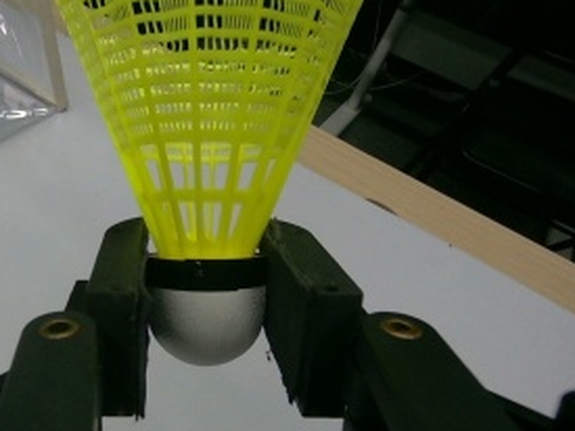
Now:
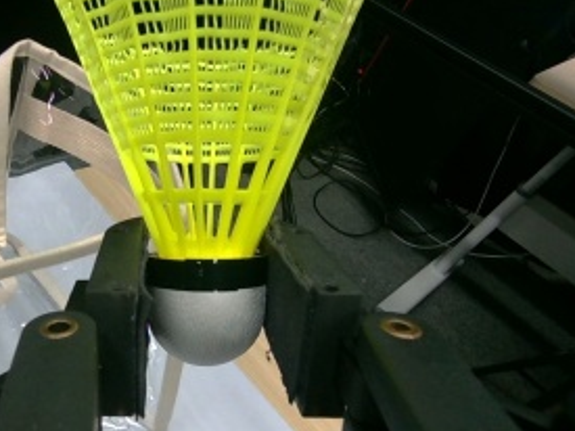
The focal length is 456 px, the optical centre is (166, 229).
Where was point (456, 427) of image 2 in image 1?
on the gripper
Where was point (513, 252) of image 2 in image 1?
[409, 77]
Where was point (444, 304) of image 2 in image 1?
[360, 136]
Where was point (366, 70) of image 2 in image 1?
out of view
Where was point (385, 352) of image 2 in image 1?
on the gripper
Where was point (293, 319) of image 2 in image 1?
on the gripper
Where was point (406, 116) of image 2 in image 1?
out of view
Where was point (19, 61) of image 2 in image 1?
out of view
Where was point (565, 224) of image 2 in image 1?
[444, 30]
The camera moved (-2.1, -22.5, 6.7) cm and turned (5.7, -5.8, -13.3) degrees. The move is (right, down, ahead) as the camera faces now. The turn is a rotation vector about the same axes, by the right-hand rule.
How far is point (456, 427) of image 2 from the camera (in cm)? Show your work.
Match in image 1: it moves with the camera, so can't triangulate
Depth ≈ 5.0 cm
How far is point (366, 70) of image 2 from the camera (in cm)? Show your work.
Match in image 1: out of view, so can't triangulate
Depth ≈ 166.2 cm
